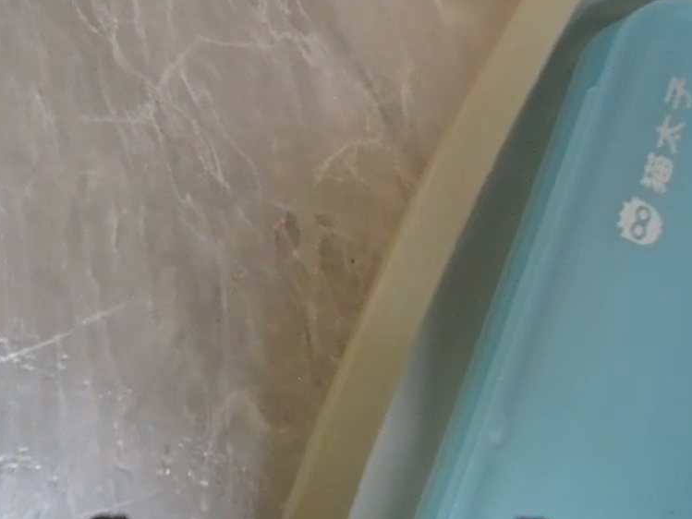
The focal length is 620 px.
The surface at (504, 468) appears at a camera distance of 14cm.
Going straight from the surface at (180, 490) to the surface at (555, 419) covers 9cm.
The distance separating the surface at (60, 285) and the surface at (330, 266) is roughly 7cm.
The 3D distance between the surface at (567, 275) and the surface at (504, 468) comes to 4cm.
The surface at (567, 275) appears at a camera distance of 14cm.
